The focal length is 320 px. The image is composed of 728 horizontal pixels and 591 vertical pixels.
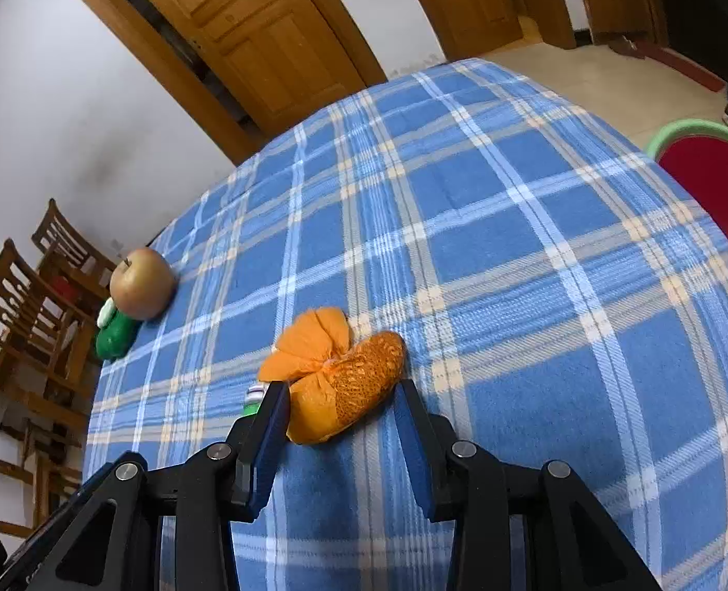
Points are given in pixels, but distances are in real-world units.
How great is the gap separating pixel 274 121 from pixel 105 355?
6.675ft

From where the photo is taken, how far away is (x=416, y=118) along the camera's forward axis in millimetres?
245

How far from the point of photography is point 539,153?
16.7cm

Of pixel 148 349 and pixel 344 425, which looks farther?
pixel 148 349

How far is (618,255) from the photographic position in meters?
0.113

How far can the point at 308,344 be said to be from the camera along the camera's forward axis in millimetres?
143

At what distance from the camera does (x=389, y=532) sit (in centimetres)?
9.7

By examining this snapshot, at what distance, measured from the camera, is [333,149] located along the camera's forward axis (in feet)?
0.902

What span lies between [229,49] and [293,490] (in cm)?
217.8

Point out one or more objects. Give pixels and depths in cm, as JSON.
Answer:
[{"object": "plaid tablecloth", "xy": [534, 274], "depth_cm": 13.0}]

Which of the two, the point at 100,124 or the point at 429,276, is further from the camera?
the point at 100,124

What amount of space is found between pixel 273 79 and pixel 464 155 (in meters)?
1.975

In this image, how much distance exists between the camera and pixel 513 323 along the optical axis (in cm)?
12.3

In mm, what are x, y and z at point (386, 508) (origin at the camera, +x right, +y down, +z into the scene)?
(10, 81, 103)

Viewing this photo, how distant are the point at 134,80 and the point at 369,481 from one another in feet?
6.372

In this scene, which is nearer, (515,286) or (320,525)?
(320,525)

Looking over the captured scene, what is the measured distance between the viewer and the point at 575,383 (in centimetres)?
9.8

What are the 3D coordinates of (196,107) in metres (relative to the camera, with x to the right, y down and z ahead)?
(-0.877, -1.028, 1.336)
